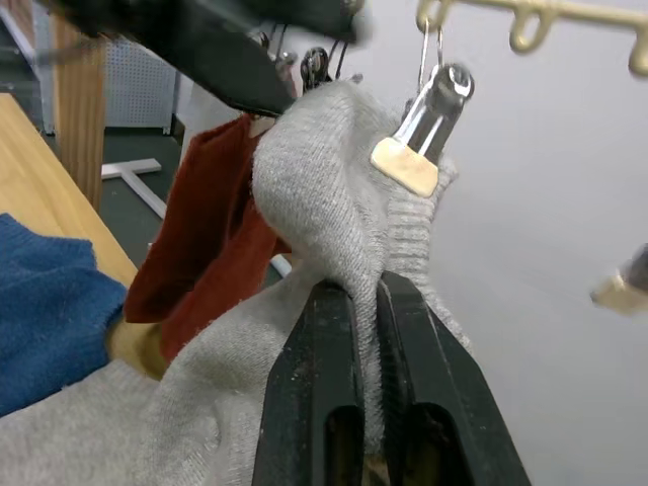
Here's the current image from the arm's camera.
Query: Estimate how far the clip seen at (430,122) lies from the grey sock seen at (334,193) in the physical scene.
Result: 5.6 centimetres
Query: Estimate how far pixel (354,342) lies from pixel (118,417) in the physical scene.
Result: 23.3 centimetres
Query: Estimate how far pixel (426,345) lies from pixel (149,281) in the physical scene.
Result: 21.3 centimetres
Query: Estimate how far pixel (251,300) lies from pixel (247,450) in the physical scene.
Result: 4.2 centimetres
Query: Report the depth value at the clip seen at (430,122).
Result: 12.4 centimetres
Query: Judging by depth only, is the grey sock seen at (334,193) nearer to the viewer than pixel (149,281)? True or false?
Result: true
